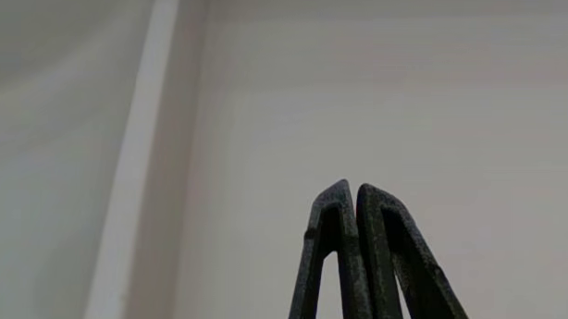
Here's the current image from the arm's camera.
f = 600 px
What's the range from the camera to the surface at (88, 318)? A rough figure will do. 0.22m.
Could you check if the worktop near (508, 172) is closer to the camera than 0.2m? No.
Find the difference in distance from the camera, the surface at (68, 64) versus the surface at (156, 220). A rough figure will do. 0.17m.
